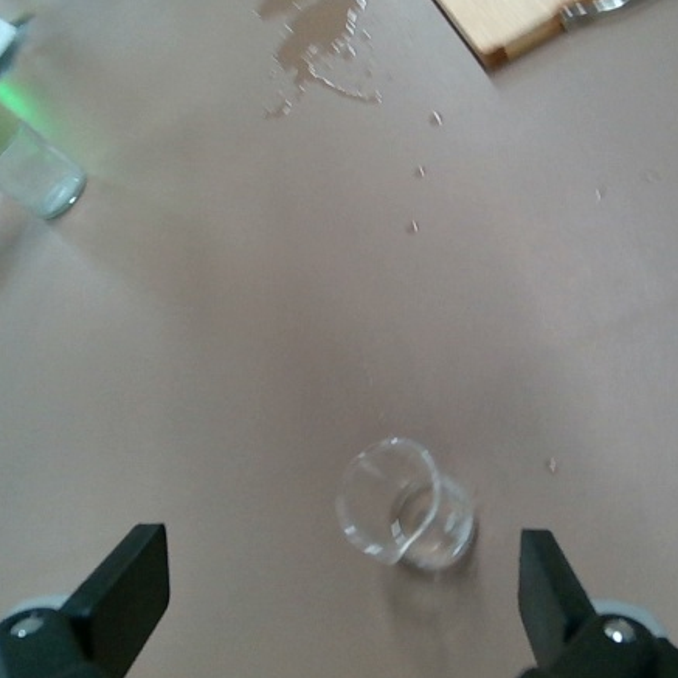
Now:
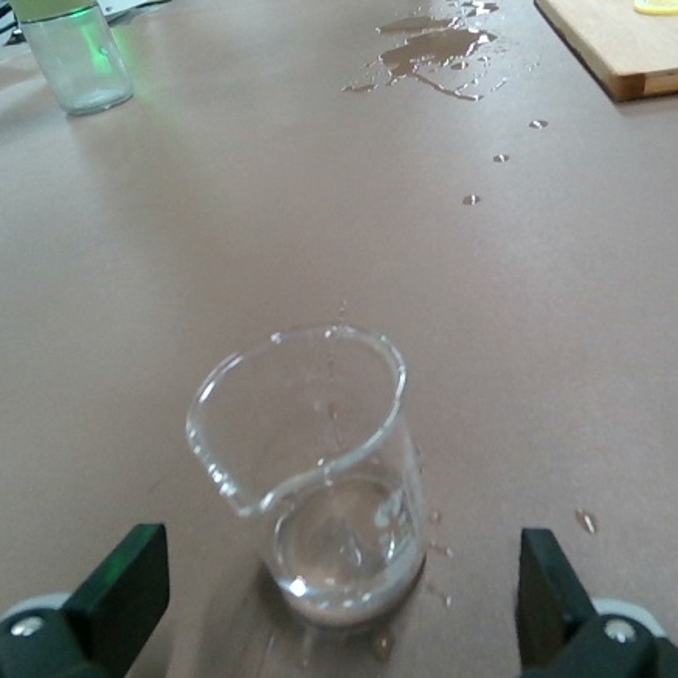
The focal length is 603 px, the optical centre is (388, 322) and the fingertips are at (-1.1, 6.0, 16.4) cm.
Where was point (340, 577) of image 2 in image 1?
[439, 545]
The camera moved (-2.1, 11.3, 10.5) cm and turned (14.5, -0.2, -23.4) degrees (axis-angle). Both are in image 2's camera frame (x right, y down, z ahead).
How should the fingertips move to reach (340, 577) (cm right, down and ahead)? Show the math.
In image 1: (439, 545)
Lens distortion: small
Corrected for the turn = (439, 545) rotated by (-14.5, 0.2, 23.4) degrees = (309, 739)
Disparity in y = 739 - 577 = 162 px
Pixels from centre = 739 - 322 = 417 px
Depth = (focal length * move down - pixels from centre * move ahead) / disparity = (603 * 11.3 - 417 * 10.5) / 162 = (6813.9 - 4378.5) / 162 = 2435.4 / 162 = 15.0 cm
Right of the camera = (x - centre x) * depth / focal length = (340 - 388) * 15.0 / 603 = -1.2 cm
Down from the camera = (y - centre y) * depth / focal length = (577 - 322) * 15.0 / 603 = 6.3 cm
Offset = (right, down, depth) - fingertips = (-1.2, 6.3, 15.0) - (-1.1, 6.0, 16.4) = (-0.1, 0.3, -1.4) cm
Would closing now pinch that exact spot? yes
